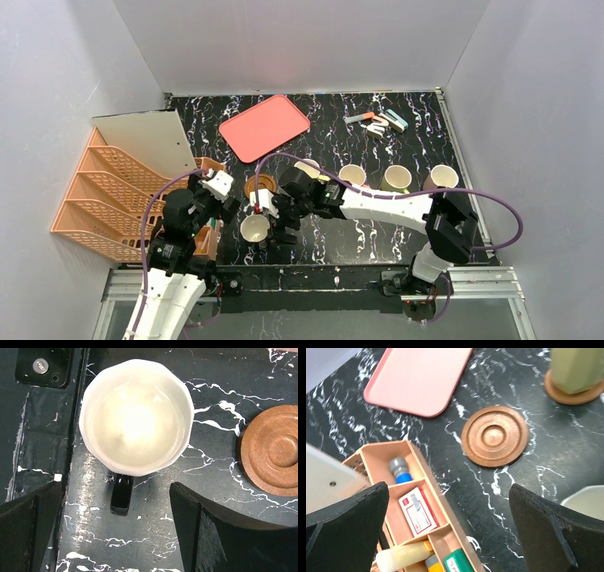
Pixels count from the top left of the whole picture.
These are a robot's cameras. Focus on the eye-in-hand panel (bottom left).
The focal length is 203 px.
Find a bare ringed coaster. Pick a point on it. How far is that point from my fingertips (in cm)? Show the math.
Where the fingertips would meet: at (114, 486), depth ≈ 14.9 cm
Bare ringed coaster: at (283, 448), depth ≈ 24.4 cm
Forward = object depth - fingertip depth = 24.4 - 14.9 = 9.5 cm
Right of the fingertips ≈ 20.2 cm
Down from the fingertips ≈ -3.4 cm
Distance = √(forward² + right² + down²) = √(9.5² + 20.2² + (-3.4)²) = 22.6 cm
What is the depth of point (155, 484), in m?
0.26
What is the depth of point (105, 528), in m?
0.26
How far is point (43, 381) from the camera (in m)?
0.26
